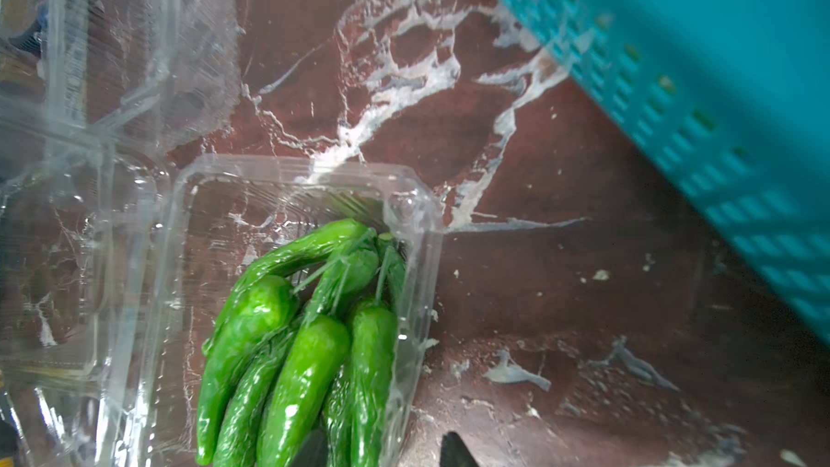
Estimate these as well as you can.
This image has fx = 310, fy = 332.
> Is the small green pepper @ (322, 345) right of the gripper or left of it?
Left!
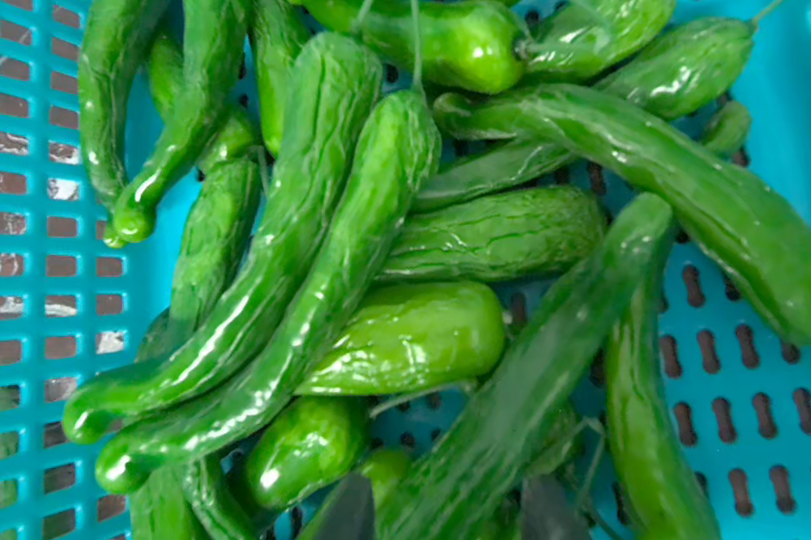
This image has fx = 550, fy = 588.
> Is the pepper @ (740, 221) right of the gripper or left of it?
Right!
